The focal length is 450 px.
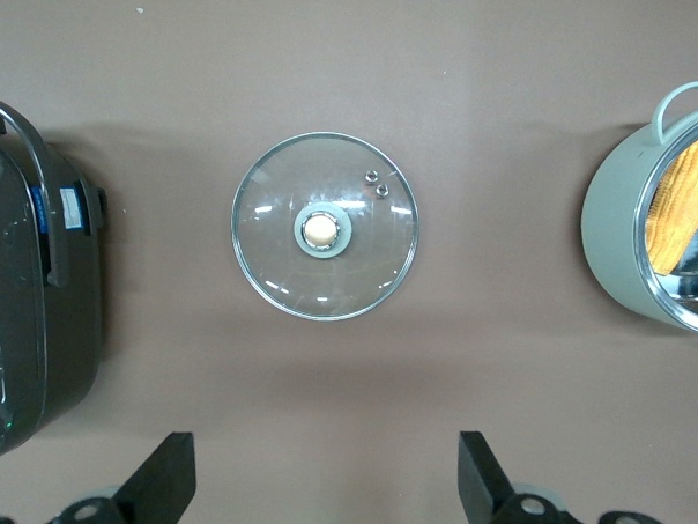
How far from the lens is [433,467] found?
61.6cm

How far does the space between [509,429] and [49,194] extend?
61.7 cm

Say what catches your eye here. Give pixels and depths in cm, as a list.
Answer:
- pot (616, 240): 47.4 cm
- corn (685, 204): 47.7 cm

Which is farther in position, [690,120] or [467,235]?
[467,235]

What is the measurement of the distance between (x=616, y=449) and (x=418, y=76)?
565mm

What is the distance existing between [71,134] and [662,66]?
0.744m

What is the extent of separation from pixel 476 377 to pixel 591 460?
0.667 feet

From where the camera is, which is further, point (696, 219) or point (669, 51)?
point (669, 51)

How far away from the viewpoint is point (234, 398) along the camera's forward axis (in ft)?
2.018

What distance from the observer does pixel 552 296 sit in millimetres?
580

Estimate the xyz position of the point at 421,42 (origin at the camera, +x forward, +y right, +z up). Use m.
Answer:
(0.549, 0.088, 0.268)

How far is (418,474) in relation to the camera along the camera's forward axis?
2.028 ft

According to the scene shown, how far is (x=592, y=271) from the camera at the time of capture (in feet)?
1.884

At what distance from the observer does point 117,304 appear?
0.605 meters

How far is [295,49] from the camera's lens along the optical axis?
55.6 centimetres

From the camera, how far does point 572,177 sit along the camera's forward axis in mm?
561

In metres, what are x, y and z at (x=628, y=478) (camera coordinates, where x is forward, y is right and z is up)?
(0.606, 0.390, -0.302)

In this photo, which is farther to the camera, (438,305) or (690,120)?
(438,305)
